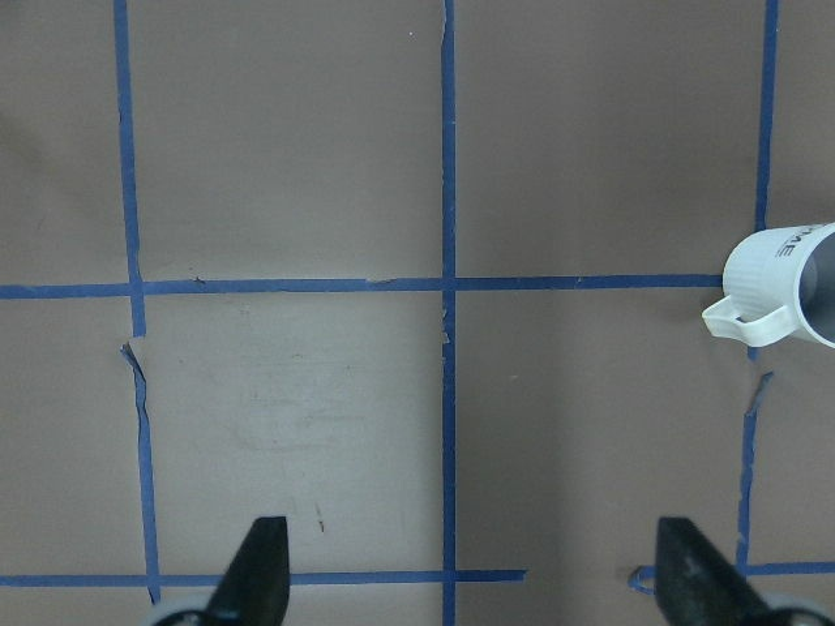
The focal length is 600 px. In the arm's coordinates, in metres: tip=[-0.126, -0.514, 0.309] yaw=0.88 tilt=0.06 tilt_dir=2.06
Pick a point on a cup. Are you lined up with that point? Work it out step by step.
Cup: pixel (788, 287)
Where the gripper would land: (431, 363)
Gap right in the picture ~ 0.225 m
Gap up in the picture ~ 0.055 m
Picture right, in the arm's axes = (cos(yaw), sin(yaw)) = (cos(0.88), sin(0.88)) = (0.637, 0.771)
Picture up, in the arm's axes = (-sin(yaw), cos(yaw)) = (-0.771, 0.637)
Move = gap right * picture right + gap up * picture up = 0.225 * (0.637, 0.771) + 0.055 * (-0.771, 0.637) = (0.101, 0.209) m
New position = tip + move = (-0.126, -0.514) + (0.101, 0.209) = (-0.025, -0.305) m
Length of the move = sqrt(0.101**2 + 0.209**2) = 0.232 m
Lined up (within 0.02 m)? 0.232 >= 0.02, so no
